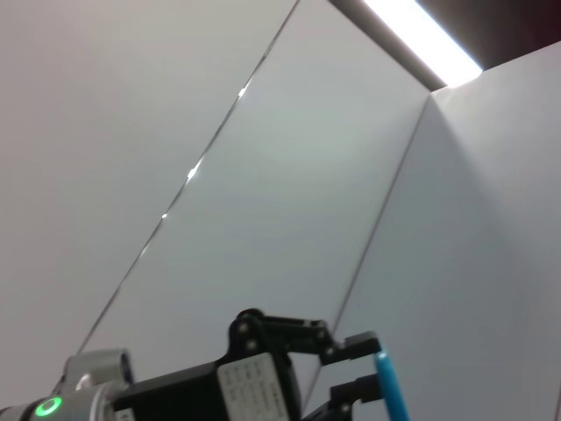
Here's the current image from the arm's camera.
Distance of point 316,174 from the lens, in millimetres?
977 millimetres.
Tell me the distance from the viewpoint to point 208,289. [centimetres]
83.9 centimetres.
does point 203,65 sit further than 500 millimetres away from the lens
Yes.
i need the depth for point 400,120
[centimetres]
110.3 centimetres.
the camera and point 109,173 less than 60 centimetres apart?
No.
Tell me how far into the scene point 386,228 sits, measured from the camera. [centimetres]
99.1 centimetres.
